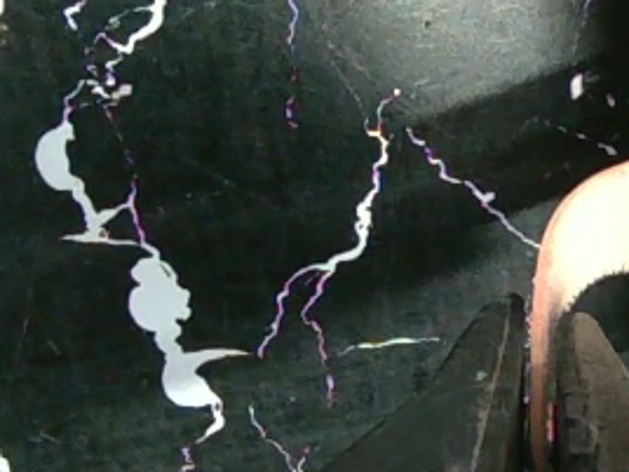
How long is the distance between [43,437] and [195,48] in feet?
0.221

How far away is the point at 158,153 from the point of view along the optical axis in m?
0.149

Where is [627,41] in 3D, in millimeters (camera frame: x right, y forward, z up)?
(48, 150, 30)

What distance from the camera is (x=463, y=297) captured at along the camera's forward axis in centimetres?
16.9

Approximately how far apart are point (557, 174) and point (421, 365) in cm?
4.1

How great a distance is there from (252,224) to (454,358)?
0.152ft

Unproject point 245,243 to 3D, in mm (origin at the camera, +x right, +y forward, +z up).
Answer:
(-9, 158, -1)

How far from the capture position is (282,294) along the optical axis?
0.536ft

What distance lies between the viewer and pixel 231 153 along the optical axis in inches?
5.92

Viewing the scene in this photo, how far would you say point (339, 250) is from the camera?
6.34 inches

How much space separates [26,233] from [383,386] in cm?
6.1

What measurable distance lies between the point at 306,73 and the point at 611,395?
0.218 feet

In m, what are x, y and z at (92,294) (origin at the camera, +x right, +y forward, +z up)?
(-0.031, 0.159, -0.008)

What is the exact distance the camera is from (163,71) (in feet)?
0.469

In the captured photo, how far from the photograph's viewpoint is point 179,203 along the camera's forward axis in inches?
6.03

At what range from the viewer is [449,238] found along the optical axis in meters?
0.163

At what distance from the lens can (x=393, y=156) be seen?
0.154m

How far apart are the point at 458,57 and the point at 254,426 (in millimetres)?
71
